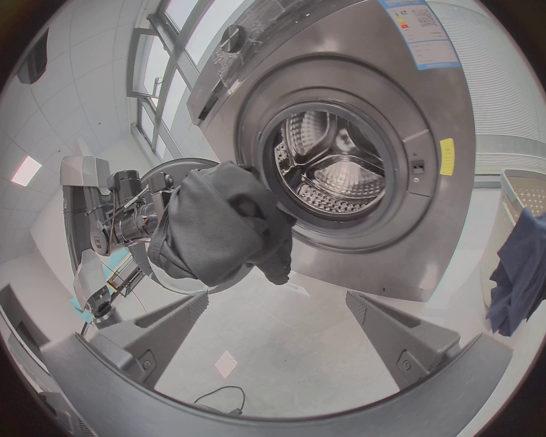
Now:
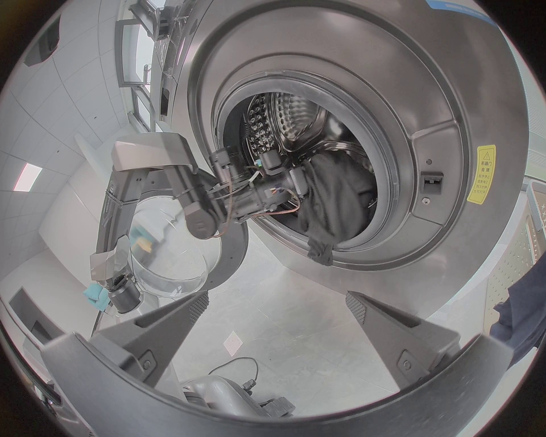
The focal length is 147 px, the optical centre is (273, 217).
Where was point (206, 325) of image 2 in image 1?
[211, 334]
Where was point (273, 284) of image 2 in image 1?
[282, 288]
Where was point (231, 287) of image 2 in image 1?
[237, 295]
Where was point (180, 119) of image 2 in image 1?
[219, 123]
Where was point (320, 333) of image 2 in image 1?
[334, 328]
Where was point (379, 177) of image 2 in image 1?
[385, 166]
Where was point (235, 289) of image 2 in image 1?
[242, 296]
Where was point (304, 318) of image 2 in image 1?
[317, 316]
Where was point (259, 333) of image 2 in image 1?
[271, 336]
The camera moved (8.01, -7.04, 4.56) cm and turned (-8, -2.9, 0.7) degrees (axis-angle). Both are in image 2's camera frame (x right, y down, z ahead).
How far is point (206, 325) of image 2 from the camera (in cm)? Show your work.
Same point in image 1: (211, 334)
Lens distortion: too large to triangulate
Estimated depth ~ 64.2 cm
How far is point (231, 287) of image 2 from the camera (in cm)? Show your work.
Same point in image 1: (237, 295)
Lens distortion: too large to triangulate
Estimated depth ~ 77.1 cm
